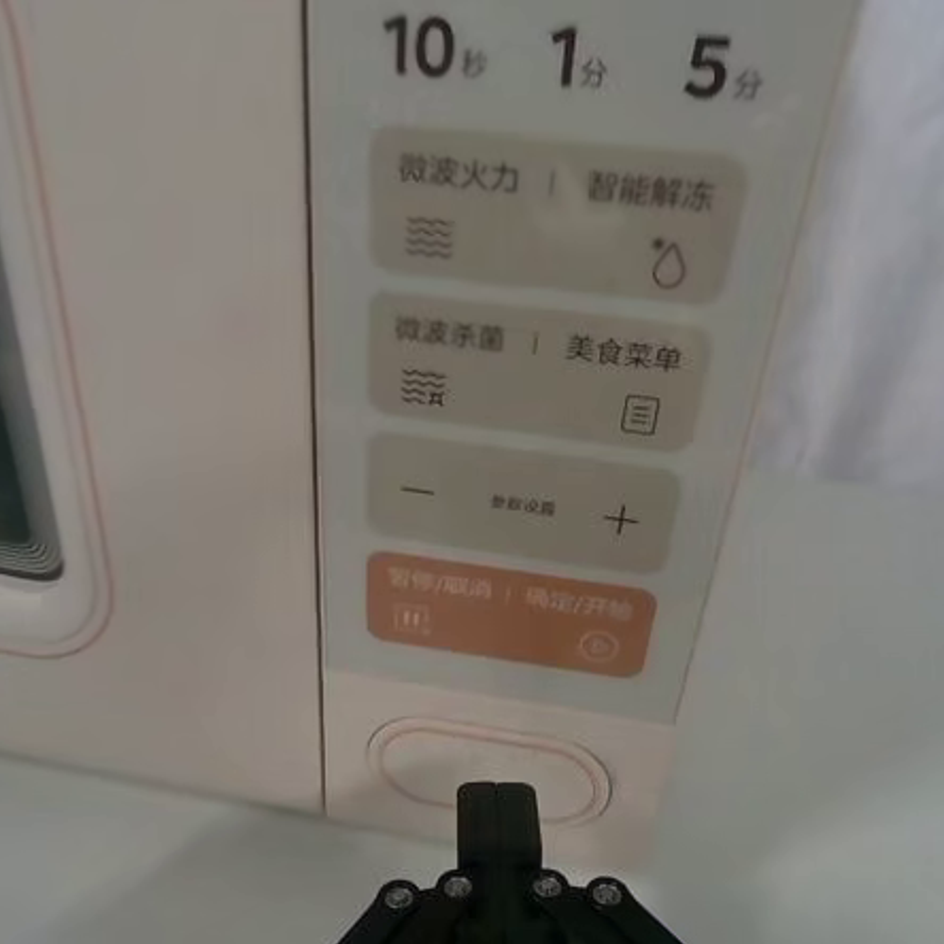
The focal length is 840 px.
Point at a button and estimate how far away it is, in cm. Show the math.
Position in the image: (424, 760)
Edges: (368, 753), (610, 789)
Apparent size = √((610 − 368)² + (789 − 753)²) = 245 px
True size ≈ 5.7 cm
Depth = focal length × true size ÷ apparent size = 840 × 5.7 ÷ 245 = 19.5 cm
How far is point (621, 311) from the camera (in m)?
0.137
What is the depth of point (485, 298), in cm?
14.0
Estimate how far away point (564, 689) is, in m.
0.180
